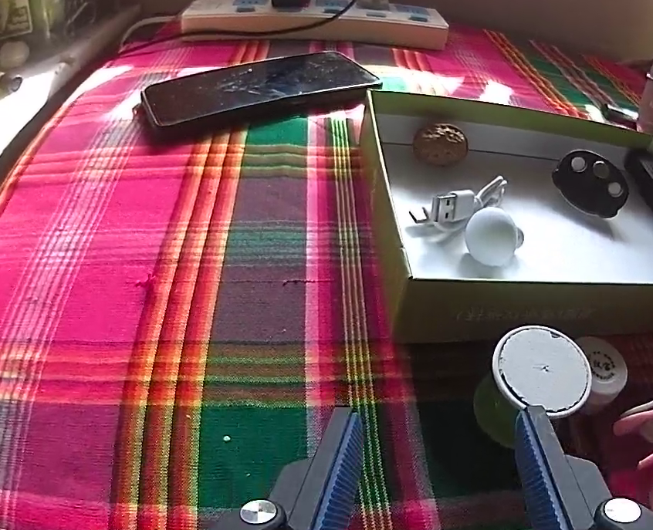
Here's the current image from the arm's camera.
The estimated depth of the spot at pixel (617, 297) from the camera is 16.2cm.
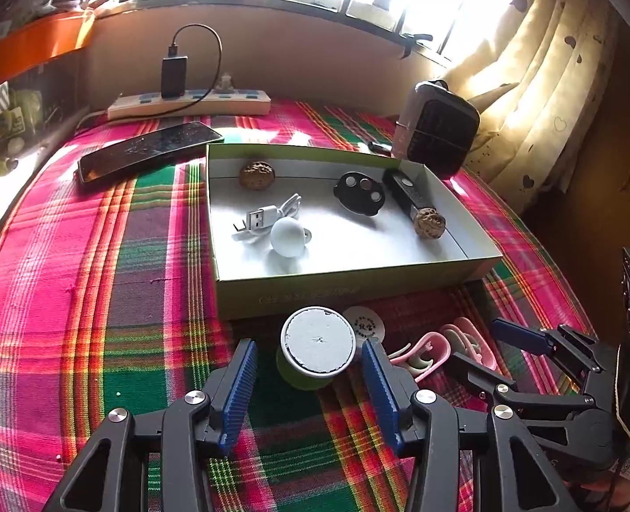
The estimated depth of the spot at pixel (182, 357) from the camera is 12.2cm.
